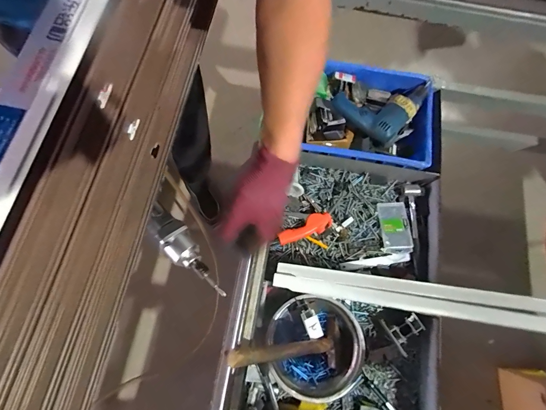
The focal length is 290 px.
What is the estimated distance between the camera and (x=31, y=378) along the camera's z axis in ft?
0.905

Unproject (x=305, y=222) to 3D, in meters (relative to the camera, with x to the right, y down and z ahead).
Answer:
(0.082, 0.043, 0.737)

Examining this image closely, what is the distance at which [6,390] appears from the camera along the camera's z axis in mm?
251

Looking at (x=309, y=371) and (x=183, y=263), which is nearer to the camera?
(x=183, y=263)

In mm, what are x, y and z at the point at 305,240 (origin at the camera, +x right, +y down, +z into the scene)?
(85, 92, 755)

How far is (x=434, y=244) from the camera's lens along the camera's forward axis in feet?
2.444

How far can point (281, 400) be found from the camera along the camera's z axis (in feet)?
2.183

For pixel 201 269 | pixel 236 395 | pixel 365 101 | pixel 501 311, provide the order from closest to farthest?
pixel 201 269
pixel 236 395
pixel 501 311
pixel 365 101

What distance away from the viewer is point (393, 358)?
69.4cm

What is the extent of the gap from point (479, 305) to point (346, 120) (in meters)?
0.515

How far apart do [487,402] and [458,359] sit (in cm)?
17.1

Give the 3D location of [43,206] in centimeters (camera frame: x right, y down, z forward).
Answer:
(-19.8, 0.1, 25.2)

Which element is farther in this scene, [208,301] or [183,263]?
[208,301]

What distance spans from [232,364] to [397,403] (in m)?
0.455

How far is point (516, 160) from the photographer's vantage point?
1.301 m

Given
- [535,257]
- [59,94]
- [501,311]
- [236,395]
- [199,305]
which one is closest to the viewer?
[59,94]

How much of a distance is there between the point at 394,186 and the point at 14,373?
2.646 feet

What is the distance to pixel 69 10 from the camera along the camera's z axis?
246 millimetres

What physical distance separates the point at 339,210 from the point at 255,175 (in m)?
0.459

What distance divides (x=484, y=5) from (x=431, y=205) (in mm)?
454

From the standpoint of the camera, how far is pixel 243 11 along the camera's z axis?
3.752 feet

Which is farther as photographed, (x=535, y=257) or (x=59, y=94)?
(x=535, y=257)

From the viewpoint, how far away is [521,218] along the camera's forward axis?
1.316 meters
